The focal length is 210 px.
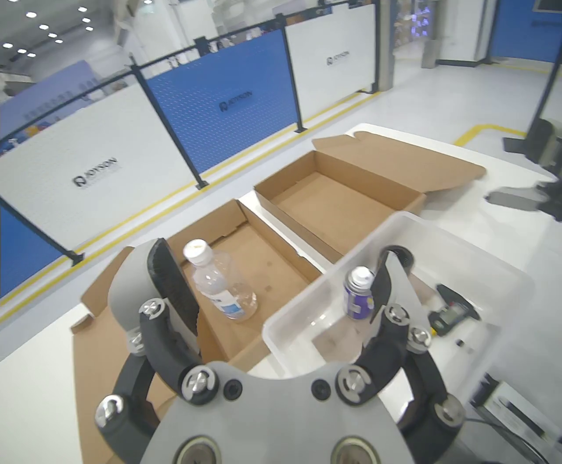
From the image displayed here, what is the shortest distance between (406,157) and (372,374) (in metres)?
0.64

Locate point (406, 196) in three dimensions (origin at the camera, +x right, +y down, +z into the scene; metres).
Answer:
(0.269, -0.093, 0.427)

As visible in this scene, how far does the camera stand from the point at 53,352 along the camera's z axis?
0.43 metres

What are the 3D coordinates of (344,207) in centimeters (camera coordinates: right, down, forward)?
(16.4, -8.1, 50.5)

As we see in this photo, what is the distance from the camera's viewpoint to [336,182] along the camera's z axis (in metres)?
0.57

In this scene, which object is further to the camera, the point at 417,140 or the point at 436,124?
the point at 436,124

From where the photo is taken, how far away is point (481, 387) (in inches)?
9.44

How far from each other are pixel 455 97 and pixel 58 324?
3.75 metres

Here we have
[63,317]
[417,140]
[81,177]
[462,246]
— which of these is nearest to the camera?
[462,246]

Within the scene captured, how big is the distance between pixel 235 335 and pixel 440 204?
0.51 metres

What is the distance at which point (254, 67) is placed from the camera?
6.695 ft

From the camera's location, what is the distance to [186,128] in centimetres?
203.4

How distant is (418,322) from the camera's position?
3.31 inches

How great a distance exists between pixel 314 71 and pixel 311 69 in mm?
57

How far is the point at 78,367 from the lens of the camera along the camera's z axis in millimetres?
387

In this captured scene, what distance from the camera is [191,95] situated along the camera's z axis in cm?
190.2

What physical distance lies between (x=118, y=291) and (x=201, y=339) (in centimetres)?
28.2

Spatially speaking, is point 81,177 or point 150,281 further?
point 81,177

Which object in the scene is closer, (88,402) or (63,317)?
(88,402)

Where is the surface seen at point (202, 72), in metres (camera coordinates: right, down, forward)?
(-0.679, -1.542, 1.845)

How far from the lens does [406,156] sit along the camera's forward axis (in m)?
0.57

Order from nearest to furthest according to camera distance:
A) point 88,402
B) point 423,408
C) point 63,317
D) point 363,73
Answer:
1. point 423,408
2. point 88,402
3. point 63,317
4. point 363,73

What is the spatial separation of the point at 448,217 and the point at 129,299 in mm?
545
